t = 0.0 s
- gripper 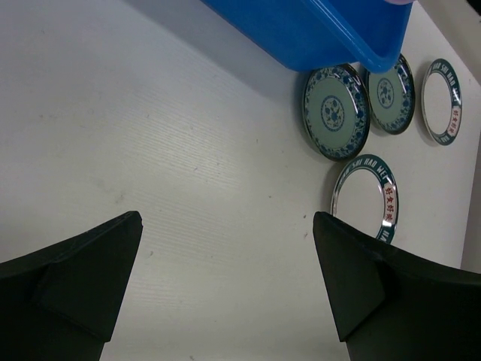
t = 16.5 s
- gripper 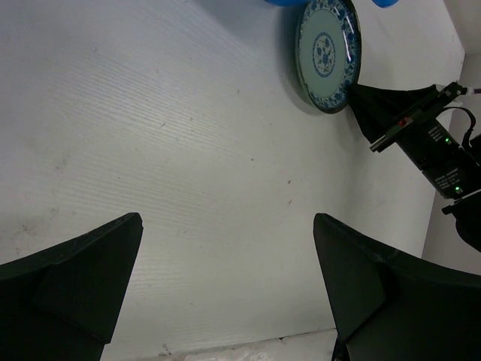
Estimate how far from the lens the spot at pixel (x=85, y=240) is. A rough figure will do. Looks like 0.10 m.
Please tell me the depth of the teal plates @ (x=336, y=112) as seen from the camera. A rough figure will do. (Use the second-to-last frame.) I'd estimate 0.44 m.
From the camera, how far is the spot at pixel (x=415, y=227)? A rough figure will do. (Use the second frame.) 0.67 m or so.
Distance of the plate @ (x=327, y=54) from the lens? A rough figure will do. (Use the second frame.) Somewhere near 0.38 m.
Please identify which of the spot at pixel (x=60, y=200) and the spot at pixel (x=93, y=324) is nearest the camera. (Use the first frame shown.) The spot at pixel (x=93, y=324) is in front.
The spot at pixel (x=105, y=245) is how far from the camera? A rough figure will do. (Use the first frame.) Around 0.11 m.
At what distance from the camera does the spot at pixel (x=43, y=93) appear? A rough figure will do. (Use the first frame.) Maybe 0.24 m.
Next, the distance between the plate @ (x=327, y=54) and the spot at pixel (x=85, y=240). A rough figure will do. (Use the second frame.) Approximately 0.37 m.
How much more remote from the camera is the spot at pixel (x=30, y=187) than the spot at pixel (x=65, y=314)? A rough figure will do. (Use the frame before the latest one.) Approximately 0.15 m.
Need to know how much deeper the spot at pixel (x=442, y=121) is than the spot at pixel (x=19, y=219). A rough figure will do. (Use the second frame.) 0.53 m more distance.
